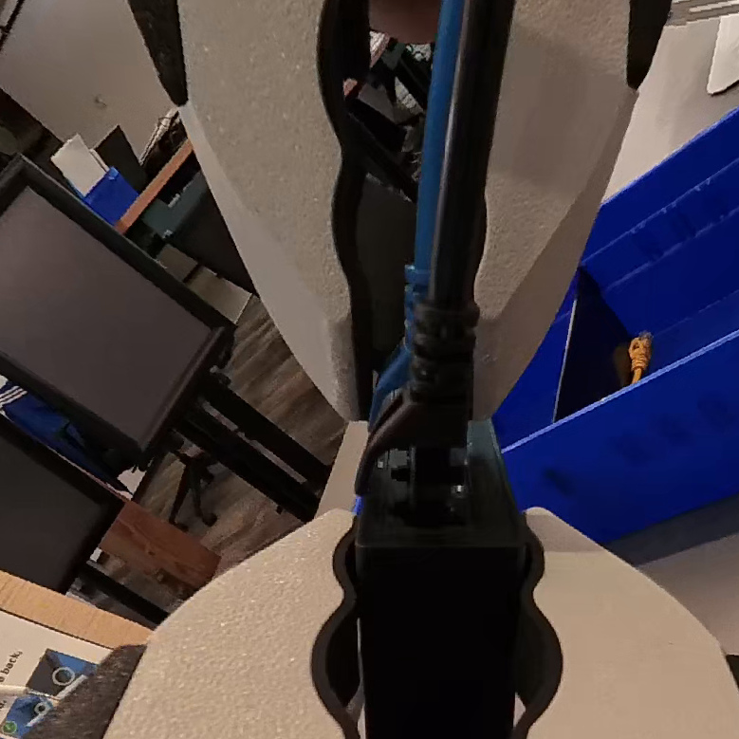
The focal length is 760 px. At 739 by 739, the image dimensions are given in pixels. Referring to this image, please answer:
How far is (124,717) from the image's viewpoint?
0.260 ft

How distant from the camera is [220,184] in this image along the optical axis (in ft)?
0.448

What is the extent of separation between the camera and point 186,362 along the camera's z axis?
1.069 m

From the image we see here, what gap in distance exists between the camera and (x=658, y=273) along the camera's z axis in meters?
0.539

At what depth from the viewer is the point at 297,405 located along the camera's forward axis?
159.02 inches

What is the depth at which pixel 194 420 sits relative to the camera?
1.091 metres
